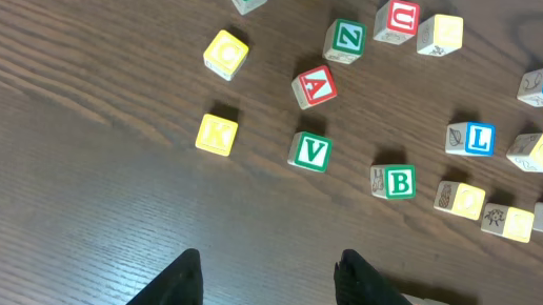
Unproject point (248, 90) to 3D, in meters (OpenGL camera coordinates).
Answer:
(-0.022, 0.059, -0.328)

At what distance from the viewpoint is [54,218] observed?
0.301 m

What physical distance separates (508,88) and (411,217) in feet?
0.584

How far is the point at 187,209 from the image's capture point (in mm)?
318

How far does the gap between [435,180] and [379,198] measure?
0.210 ft

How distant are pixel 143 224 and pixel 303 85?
0.193 metres

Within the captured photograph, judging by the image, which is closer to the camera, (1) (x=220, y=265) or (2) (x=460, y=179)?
(1) (x=220, y=265)

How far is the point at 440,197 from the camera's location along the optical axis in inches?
13.72

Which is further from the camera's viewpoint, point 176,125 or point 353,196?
point 353,196

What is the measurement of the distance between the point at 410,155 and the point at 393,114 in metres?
0.046

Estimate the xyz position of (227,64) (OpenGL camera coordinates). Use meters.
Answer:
(-0.038, 0.076, -0.296)

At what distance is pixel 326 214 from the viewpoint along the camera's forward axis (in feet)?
1.110

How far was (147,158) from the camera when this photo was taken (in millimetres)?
313

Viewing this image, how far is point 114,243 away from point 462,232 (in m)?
0.347

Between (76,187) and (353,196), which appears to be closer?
(76,187)

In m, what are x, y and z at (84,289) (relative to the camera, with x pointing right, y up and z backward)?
(-0.168, -0.124, -0.304)

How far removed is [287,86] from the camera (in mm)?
334

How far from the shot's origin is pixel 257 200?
32.8 cm

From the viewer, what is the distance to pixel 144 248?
0.312 meters

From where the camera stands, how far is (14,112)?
0.296 m

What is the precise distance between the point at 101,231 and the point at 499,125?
0.416m
